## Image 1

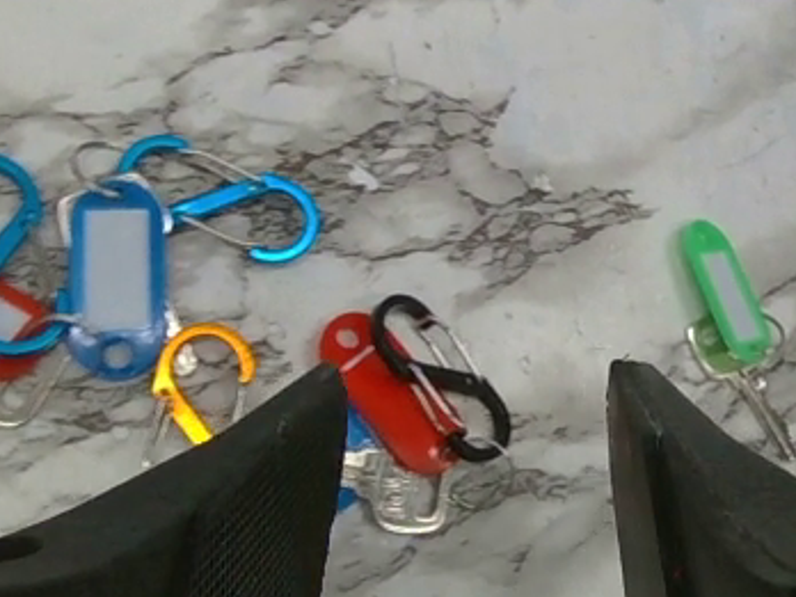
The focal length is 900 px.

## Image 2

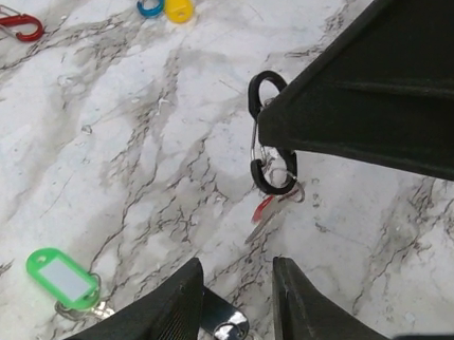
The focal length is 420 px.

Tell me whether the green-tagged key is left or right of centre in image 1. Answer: right
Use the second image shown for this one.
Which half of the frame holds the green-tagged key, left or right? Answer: left
